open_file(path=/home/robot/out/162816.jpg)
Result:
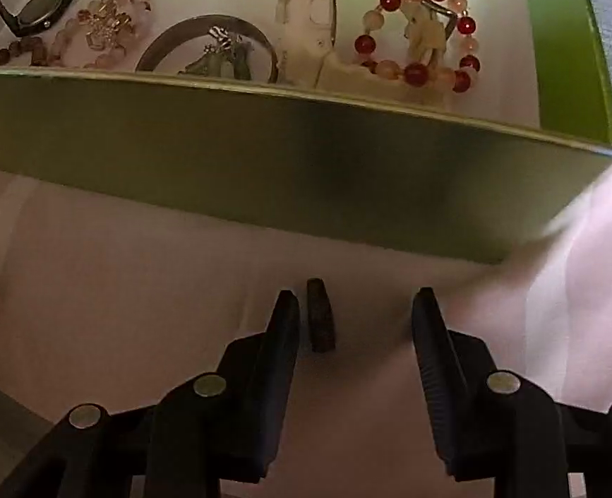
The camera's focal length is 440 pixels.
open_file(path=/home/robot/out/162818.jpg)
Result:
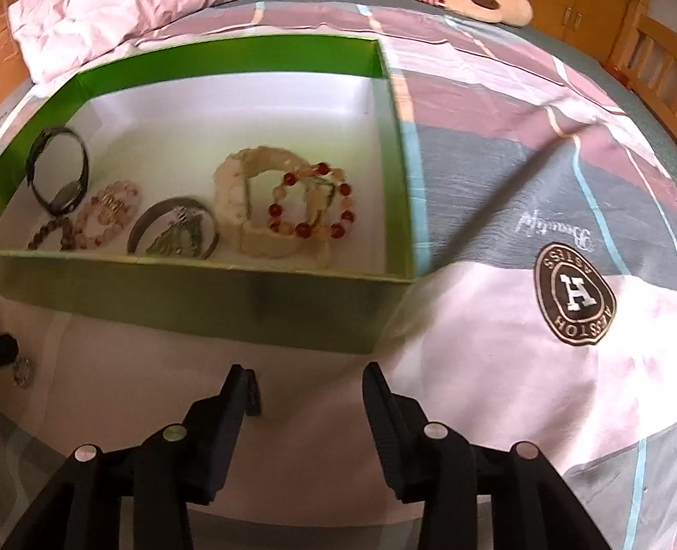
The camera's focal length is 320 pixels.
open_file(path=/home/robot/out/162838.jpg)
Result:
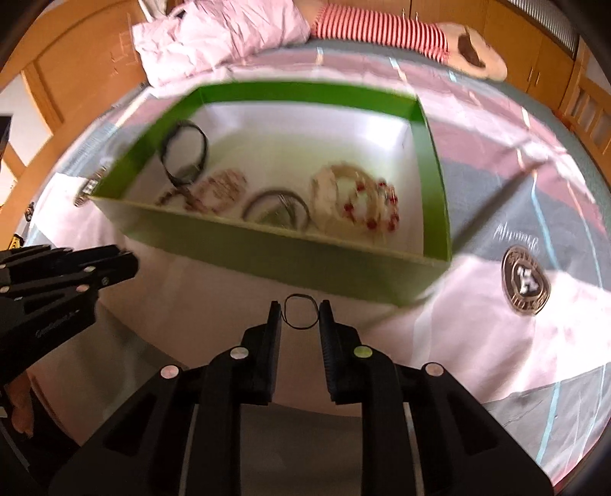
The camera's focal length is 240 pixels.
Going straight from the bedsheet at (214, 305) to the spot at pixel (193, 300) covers 0.020 m.
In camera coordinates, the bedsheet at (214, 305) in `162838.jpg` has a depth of 0.168 m.
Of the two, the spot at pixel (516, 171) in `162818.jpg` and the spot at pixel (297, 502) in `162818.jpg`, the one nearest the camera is the spot at pixel (297, 502) in `162818.jpg`.
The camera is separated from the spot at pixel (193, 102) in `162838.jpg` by 0.240 m.
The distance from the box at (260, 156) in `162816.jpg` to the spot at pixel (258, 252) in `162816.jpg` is 0.050 m.
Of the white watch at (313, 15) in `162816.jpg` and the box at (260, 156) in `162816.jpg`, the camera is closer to the box.
